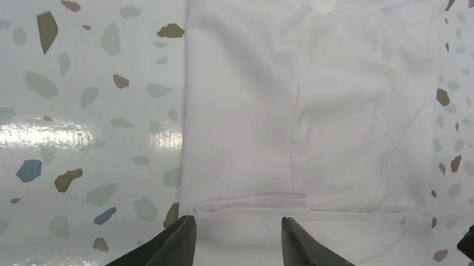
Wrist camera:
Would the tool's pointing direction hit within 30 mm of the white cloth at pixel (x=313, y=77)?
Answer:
No
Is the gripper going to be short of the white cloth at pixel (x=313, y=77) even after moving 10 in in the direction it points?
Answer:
No
